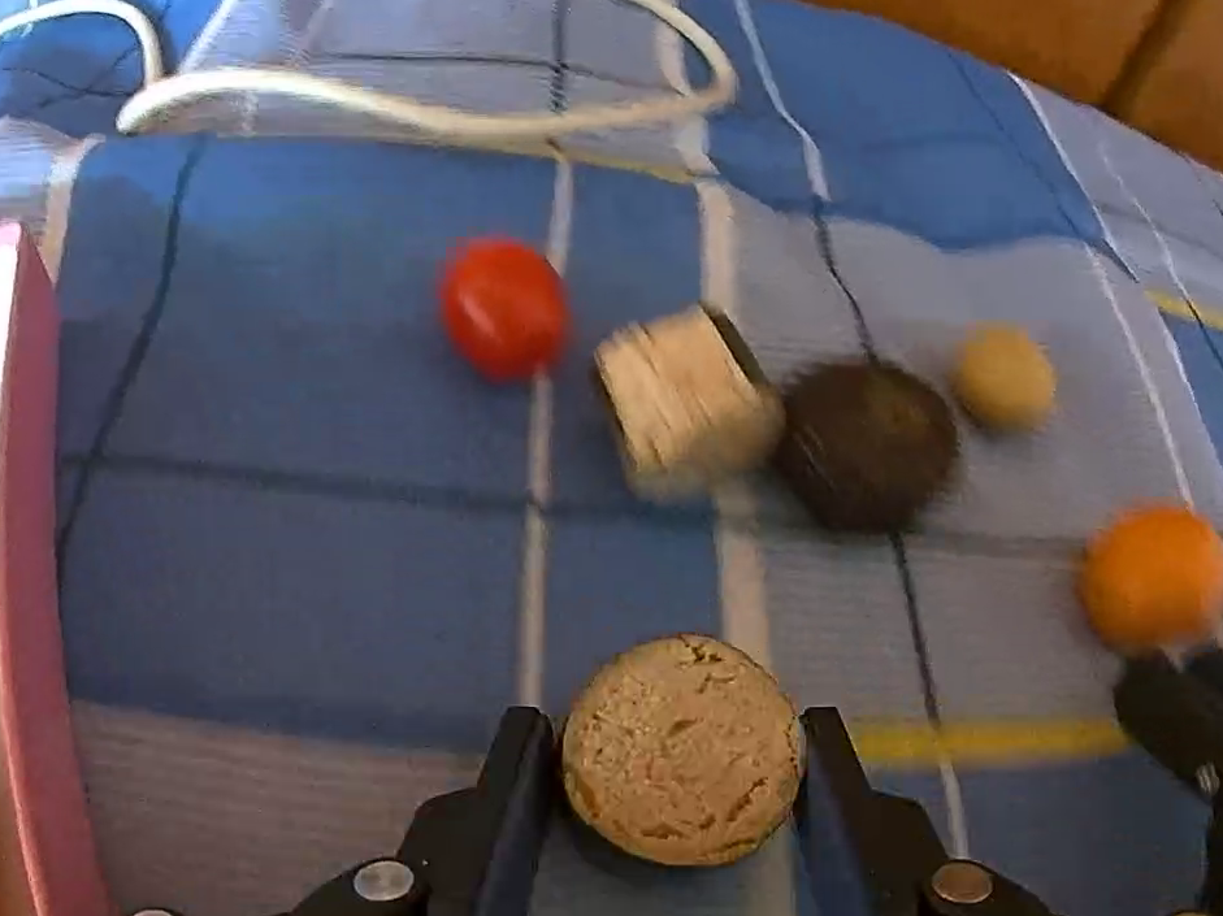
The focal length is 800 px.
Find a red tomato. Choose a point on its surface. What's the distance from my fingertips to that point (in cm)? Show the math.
Where the fingertips would meet: at (665, 726), depth ~ 13.1 cm
Red tomato: at (504, 302), depth ~ 15.2 cm
Forward = object depth - fingertip depth = 15.2 - 13.1 = 2.1 cm
Right of the fingertips ~ -3.2 cm
Down from the fingertips ~ -7.8 cm
Straight-line distance = sqrt(forward**2 + right**2 + down**2) = sqrt(2.1**2 + (-3.2)**2 + (-7.8)**2) = 8.7 cm
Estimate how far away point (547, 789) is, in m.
0.111
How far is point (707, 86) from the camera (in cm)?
23.5
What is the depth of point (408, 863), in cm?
8.1
